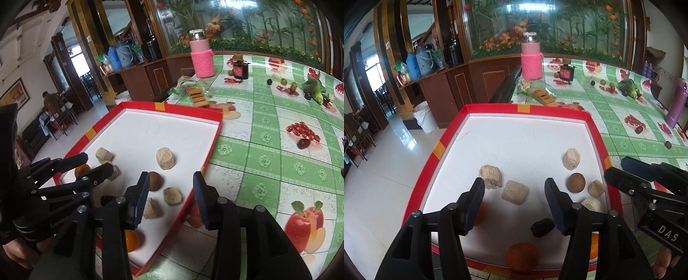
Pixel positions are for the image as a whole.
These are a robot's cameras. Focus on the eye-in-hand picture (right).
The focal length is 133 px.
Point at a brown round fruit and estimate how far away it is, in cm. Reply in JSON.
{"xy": [576, 182], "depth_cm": 14.3}
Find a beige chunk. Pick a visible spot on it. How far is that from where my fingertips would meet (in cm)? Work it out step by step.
Where the fingertips would meet: pixel (514, 180), depth ≈ 13.1 cm
Beige chunk: pixel (515, 192), depth ≈ 13.6 cm
Forward = object depth - fingertip depth = 13.6 - 13.1 = 0.5 cm
Right of the fingertips ≈ 0.1 cm
Down from the fingertips ≈ 1.5 cm
Total distance = √(forward² + right² + down²) = √(0.5² + 0.1² + 1.5²) = 1.6 cm
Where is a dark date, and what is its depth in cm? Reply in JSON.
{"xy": [542, 227], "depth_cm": 11.6}
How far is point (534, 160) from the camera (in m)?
0.19
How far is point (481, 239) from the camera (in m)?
0.12
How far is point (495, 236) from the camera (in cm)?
12.2
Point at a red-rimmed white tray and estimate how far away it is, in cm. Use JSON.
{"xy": [526, 109], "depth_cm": 25.3}
